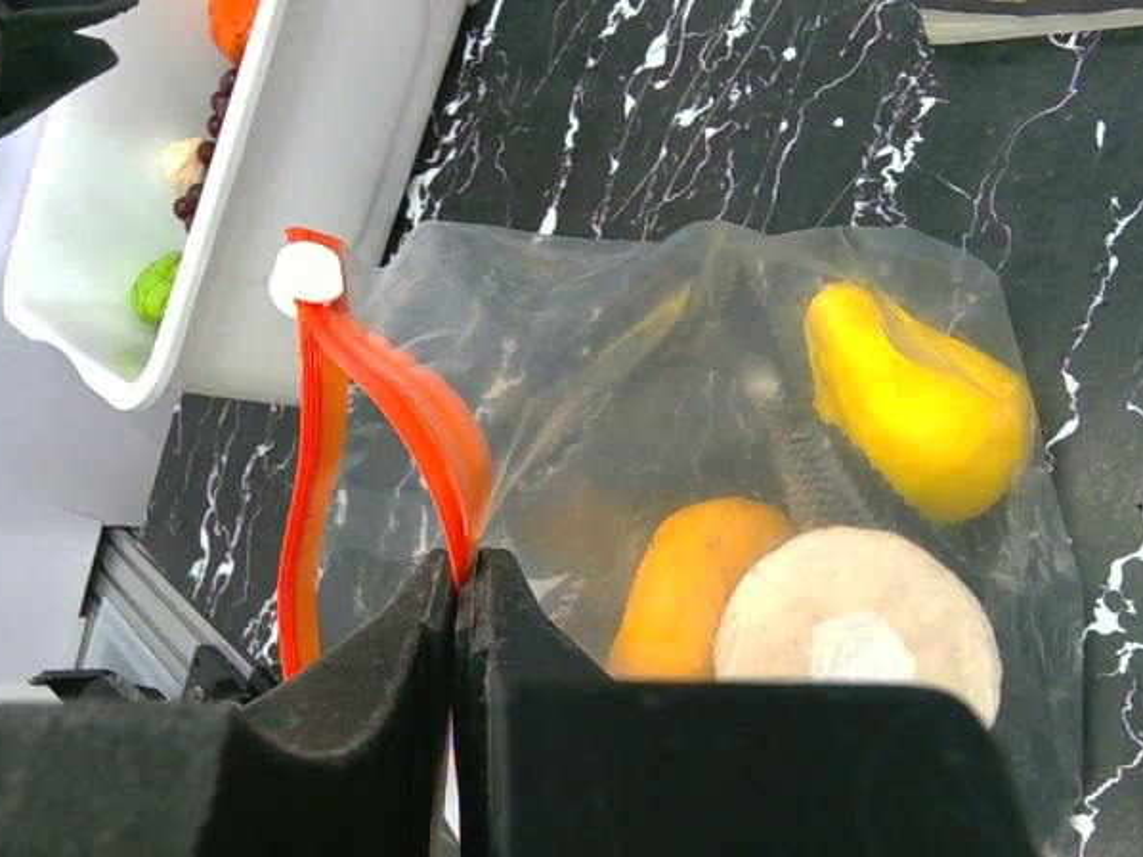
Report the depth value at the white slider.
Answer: approx. 175mm
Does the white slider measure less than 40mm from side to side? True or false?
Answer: true
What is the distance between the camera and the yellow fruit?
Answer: approx. 260mm
